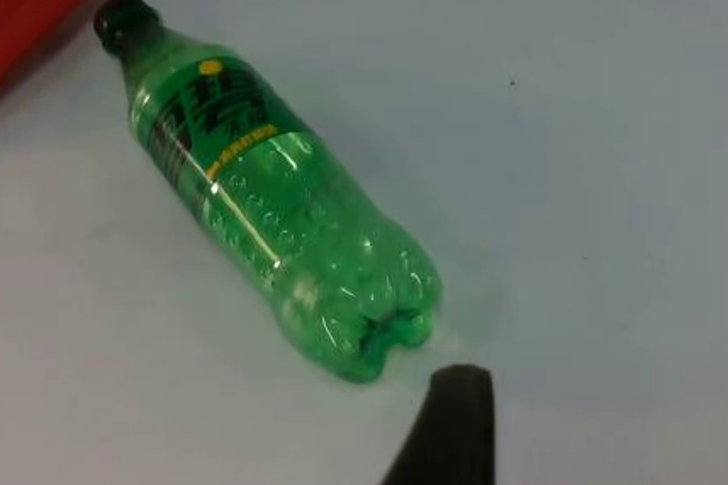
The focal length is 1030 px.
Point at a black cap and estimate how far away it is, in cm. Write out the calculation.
Location: (123, 14)
Edges: (98, 37), (145, 3)
Apparent size = sqrt((145 - 98)^2 + (37 - 3)^2) = 58 px
Physical size: about 2.9 cm
Depth = focal length * physical size / apparent size = 1030 * 2.9 / 58 = 51.5 cm
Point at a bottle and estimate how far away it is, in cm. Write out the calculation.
Location: (350, 285)
Edges: (204, 228), (309, 131)
Apparent size = sqrt((309 - 204)^2 + (228 - 131)^2) = 143 px
Physical size: about 6.1 cm
Depth = focal length * physical size / apparent size = 1030 * 6.1 / 143 = 43.9 cm
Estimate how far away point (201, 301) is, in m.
0.456
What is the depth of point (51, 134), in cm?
52.2
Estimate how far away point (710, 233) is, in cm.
46.7
